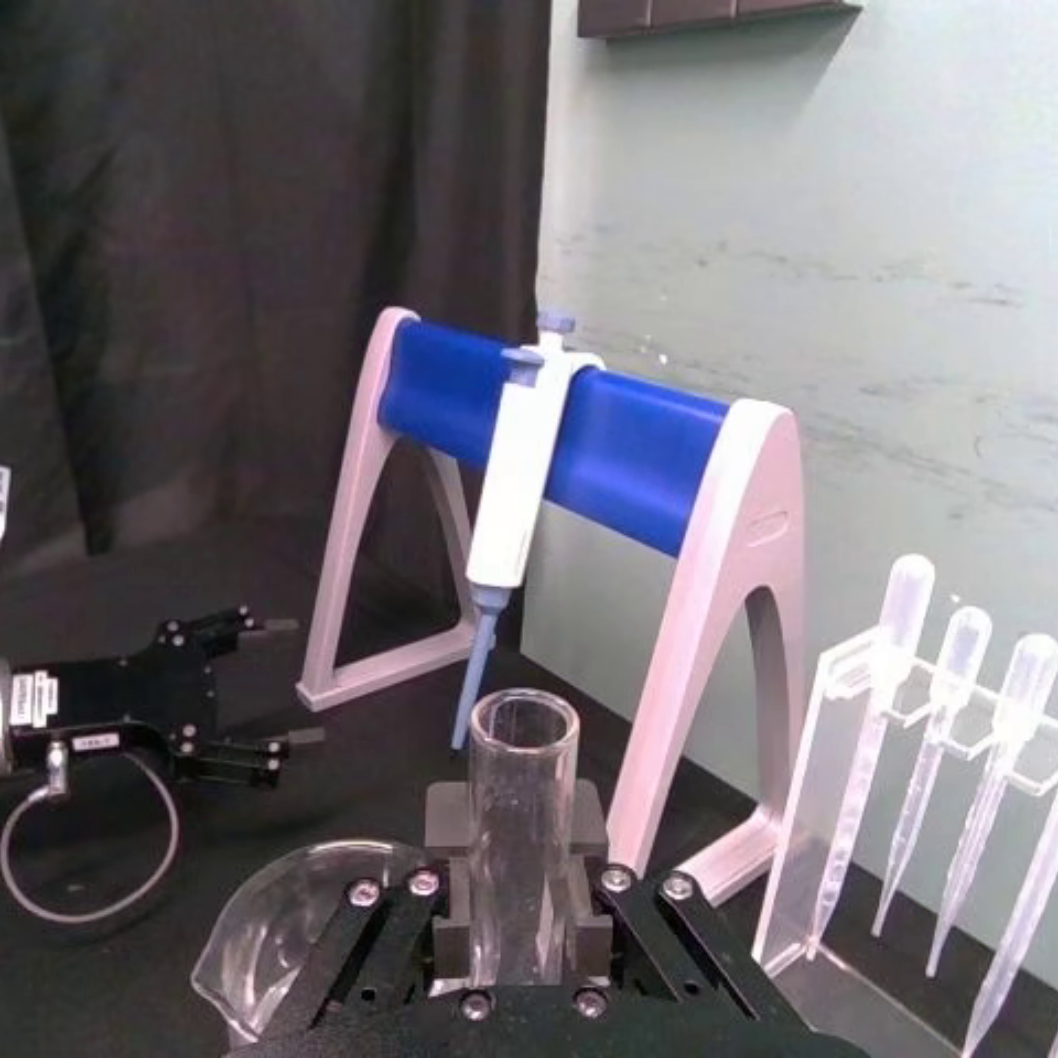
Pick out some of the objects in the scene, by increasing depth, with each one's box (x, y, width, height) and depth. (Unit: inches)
- clear plastic pipette: [873, 606, 119, 331]; 12.2 in
- clear glass beaker: [192, 840, 233, 207]; 12.4 in
- clear plastic pipette: [807, 553, 128, 406]; 12.5 in
- white and blue micropipette: [452, 315, 150, 434]; 16.3 in

